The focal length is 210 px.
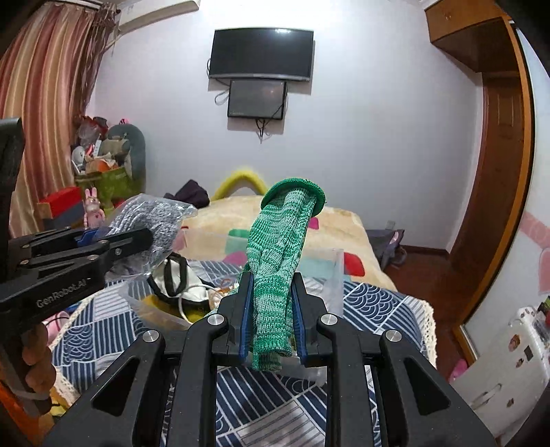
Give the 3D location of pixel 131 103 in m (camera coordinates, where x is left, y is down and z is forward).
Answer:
(1.214, -1.102, 1.334)

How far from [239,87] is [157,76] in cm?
76.3

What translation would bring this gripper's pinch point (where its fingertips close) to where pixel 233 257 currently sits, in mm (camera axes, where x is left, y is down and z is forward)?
(57, 7, 198)

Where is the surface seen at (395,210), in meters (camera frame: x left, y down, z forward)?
(-1.077, -0.158, 1.582)

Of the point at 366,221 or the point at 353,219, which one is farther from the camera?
the point at 366,221

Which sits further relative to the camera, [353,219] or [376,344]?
[353,219]

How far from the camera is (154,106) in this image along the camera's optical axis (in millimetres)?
1356

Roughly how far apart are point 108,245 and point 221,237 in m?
0.21

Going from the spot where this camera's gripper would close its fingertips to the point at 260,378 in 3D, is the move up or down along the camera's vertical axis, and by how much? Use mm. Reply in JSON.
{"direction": "down", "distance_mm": 129}

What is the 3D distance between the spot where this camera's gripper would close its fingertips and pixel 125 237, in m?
0.11

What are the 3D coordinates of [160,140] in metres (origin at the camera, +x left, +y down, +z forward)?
(0.900, -0.727, 1.488)

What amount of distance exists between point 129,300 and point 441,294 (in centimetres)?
193.0

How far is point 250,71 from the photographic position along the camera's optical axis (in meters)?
1.17

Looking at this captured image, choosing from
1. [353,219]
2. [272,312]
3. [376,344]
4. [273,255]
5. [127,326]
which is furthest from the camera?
[353,219]

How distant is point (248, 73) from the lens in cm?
117.4

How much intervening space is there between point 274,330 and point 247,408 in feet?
0.52

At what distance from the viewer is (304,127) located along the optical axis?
1380 mm

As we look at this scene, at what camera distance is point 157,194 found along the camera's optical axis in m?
1.70

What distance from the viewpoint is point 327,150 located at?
1.44m

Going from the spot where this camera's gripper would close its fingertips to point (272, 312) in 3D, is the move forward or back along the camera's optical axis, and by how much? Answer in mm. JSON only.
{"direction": "back", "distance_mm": 33}

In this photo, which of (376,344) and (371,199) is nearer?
(376,344)

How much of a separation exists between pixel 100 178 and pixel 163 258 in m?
1.57

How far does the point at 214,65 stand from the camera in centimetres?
115.6

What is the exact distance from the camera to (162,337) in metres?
0.07

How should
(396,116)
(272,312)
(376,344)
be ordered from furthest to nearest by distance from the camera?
(396,116) > (272,312) > (376,344)

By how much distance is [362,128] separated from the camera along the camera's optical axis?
133.3 centimetres

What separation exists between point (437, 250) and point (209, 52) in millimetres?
2752
